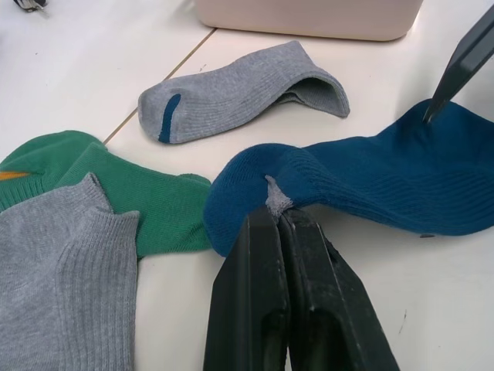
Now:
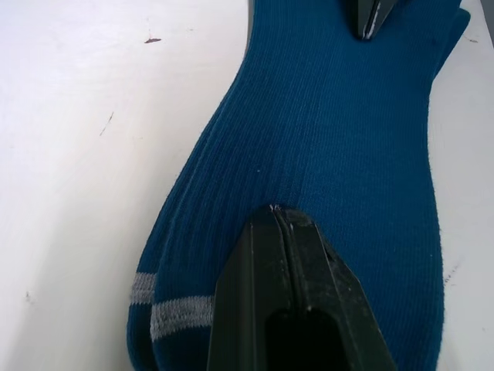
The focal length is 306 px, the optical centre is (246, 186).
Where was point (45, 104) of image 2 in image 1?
hidden
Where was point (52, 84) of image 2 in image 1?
hidden
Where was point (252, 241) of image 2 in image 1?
on the gripper
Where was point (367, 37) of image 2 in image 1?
out of view
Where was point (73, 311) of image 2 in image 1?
out of view
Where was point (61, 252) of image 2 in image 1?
out of view
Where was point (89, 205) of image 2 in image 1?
out of view
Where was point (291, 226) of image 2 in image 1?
on the gripper
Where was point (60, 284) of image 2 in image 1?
out of view
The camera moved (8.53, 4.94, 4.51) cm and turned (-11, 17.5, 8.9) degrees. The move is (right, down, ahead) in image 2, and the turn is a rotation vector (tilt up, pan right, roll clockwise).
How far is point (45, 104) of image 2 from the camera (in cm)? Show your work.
In image 1: hidden, so can't triangulate
Depth ≈ 11.5 cm
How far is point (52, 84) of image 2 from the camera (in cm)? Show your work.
In image 1: hidden, so can't triangulate
Depth ≈ 12.0 cm
